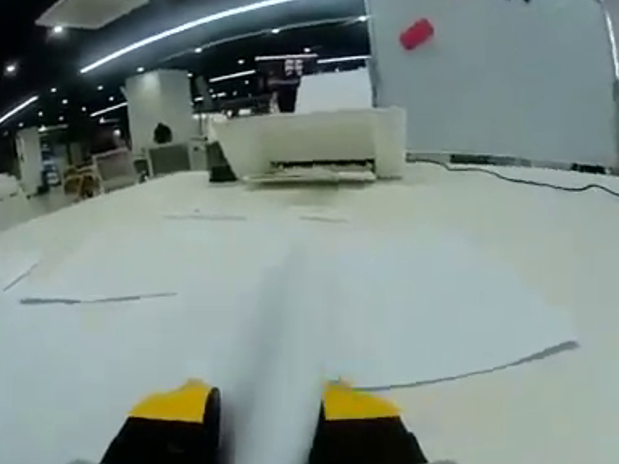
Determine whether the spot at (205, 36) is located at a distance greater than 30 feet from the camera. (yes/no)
No.

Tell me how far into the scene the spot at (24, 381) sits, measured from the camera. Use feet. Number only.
0.4

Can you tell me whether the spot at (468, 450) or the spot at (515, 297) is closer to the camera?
spot at (468, 450)

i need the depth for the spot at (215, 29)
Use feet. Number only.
14.6

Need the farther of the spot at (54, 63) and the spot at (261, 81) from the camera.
spot at (54, 63)

